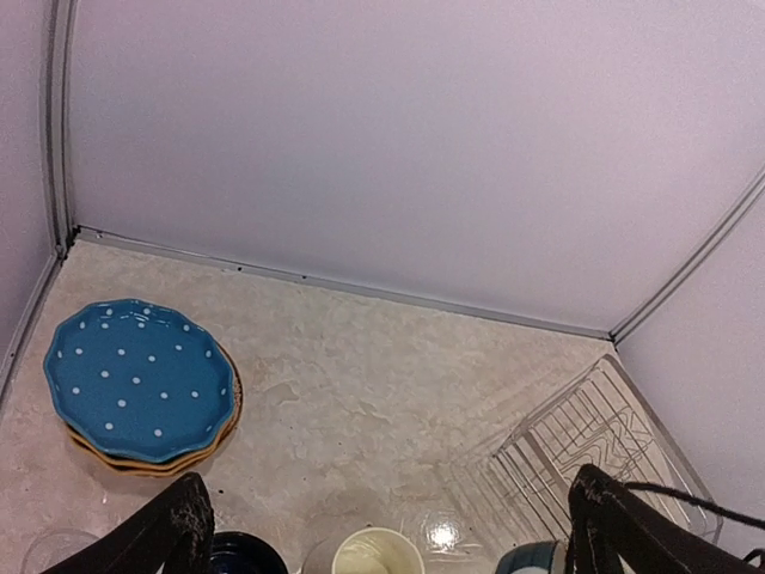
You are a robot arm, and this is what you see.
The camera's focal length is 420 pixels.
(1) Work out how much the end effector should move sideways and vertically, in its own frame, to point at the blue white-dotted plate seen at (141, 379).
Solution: 23.9 centimeters left; 15.5 centimeters down
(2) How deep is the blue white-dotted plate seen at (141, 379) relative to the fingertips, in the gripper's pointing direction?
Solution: 22.6 centimeters
